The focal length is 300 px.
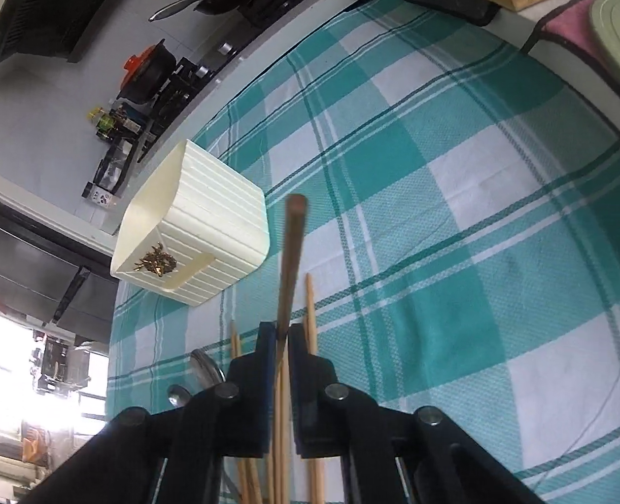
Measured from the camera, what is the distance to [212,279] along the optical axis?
0.339 metres

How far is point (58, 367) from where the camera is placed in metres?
3.217

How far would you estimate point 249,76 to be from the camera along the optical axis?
56.6cm

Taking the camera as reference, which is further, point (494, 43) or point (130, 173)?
point (130, 173)

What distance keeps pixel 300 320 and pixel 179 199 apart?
0.156m

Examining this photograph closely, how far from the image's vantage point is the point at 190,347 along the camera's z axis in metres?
0.361

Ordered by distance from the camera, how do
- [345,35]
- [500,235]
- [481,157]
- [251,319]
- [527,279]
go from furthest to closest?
[345,35] → [251,319] → [481,157] → [500,235] → [527,279]

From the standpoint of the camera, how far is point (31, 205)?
0.616 meters

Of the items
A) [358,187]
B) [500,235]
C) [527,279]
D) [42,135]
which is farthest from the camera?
[42,135]

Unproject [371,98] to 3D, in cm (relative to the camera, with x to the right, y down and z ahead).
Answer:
(7.8, -18.6, 33.1)

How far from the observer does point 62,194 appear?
738mm

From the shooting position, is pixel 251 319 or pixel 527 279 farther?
pixel 251 319

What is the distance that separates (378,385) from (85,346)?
2172 millimetres

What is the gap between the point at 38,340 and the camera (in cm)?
325.4

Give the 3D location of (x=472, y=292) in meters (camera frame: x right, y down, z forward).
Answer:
(0.114, 0.028, 0.189)

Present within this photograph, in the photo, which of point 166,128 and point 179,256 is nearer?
point 179,256

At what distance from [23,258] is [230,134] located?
99.3 cm

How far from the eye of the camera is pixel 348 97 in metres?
0.359

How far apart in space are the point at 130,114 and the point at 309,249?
1.152m

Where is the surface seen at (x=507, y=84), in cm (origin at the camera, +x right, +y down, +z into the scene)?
(19.9, -16.1, 21.6)

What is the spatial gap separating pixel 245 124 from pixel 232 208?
287 mm

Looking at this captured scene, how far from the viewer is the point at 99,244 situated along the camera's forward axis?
80.7cm

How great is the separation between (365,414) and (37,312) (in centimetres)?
182.5
